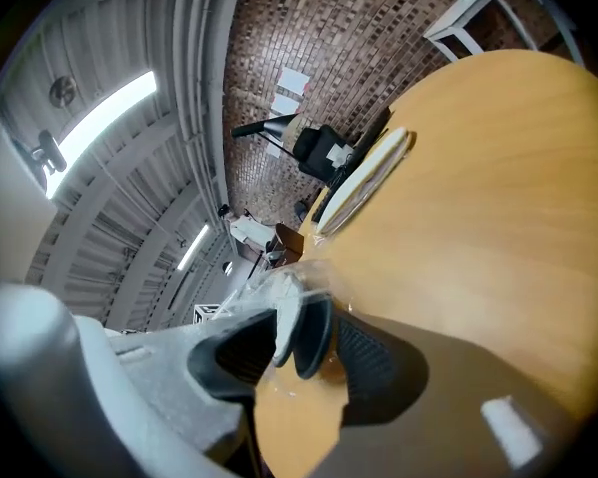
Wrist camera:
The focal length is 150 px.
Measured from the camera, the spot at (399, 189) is 6.7 inches away.
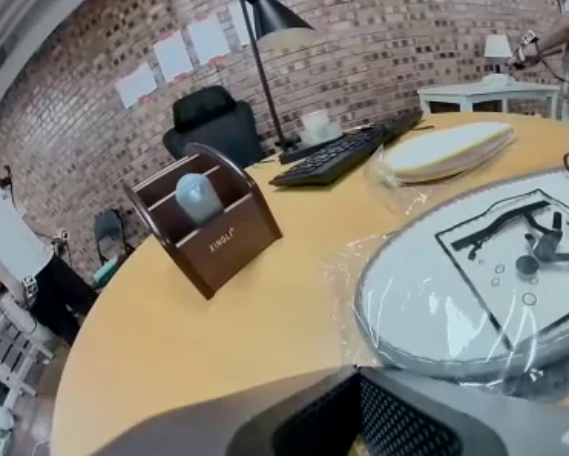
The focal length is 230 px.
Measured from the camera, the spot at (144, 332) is 8.8 inches away.
